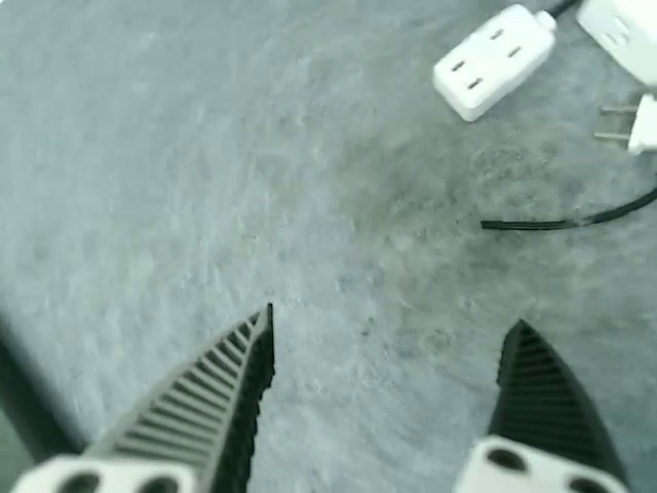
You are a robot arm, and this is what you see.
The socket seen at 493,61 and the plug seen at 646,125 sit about 69 mm from each other.
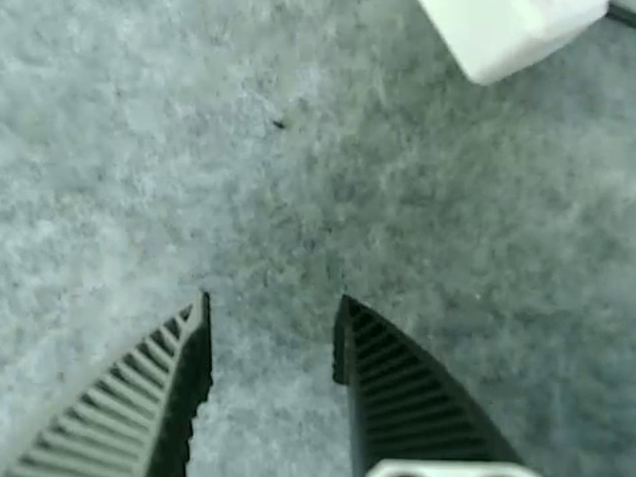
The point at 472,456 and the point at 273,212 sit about 78 mm from each other.
